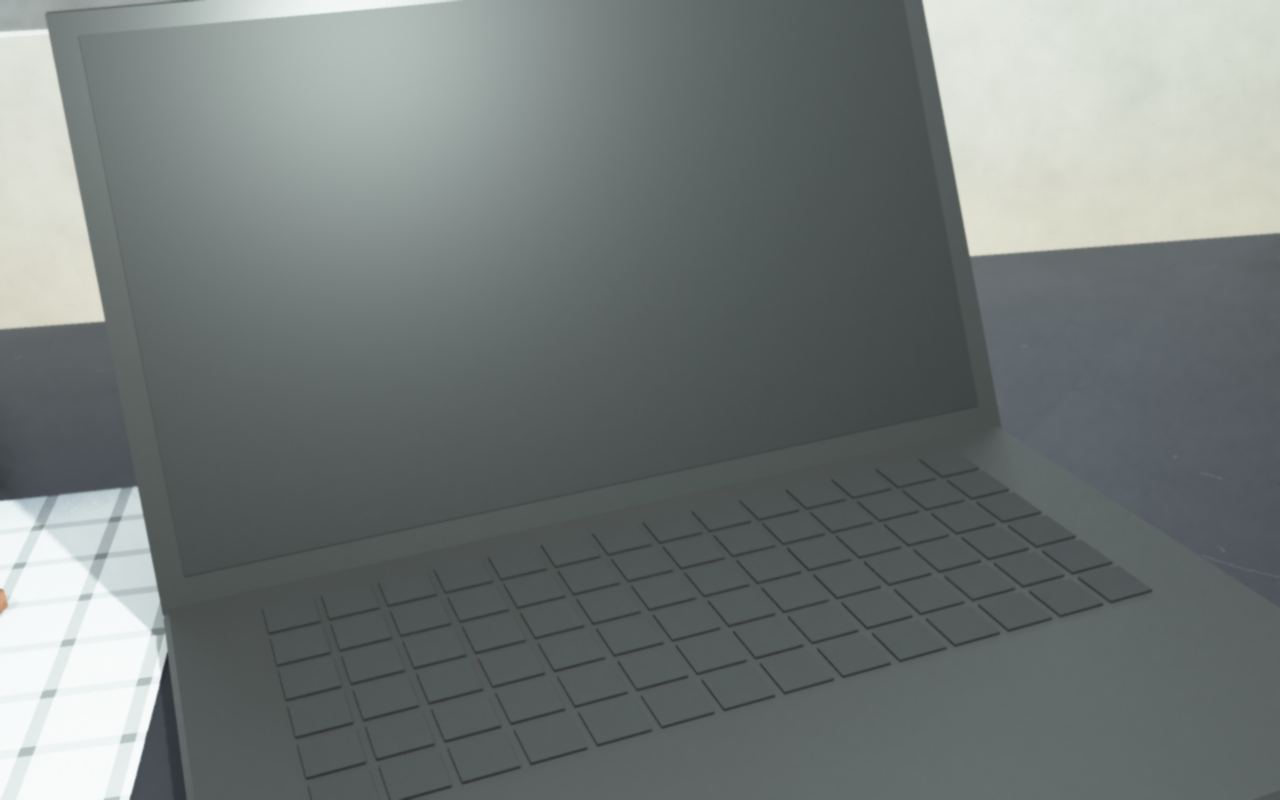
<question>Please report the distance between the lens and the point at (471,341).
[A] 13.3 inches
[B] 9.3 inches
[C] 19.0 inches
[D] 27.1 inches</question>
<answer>[C]</answer>
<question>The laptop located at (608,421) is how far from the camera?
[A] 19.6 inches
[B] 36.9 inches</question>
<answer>[A]</answer>
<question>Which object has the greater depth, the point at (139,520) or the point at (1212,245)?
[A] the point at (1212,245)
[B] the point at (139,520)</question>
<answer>[A]</answer>
